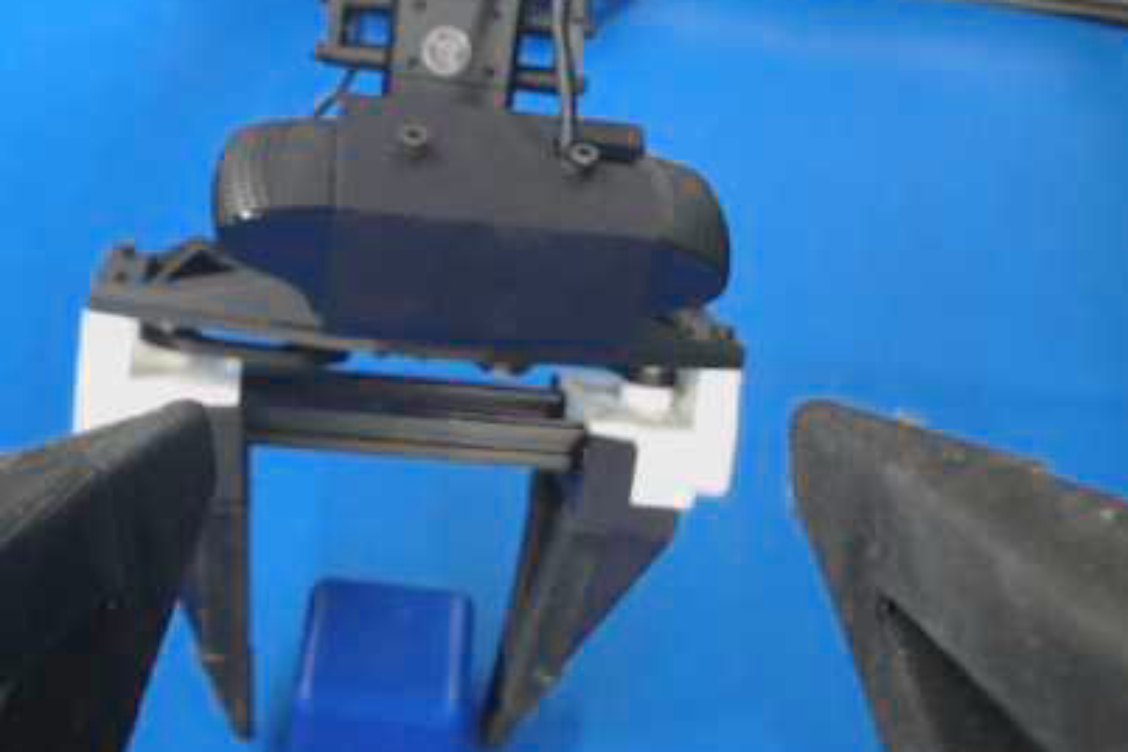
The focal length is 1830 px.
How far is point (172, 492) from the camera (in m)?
0.147
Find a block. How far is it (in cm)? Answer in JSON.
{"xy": [380, 694], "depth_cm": 42.0}
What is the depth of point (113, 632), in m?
0.135
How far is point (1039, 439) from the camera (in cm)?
58.0
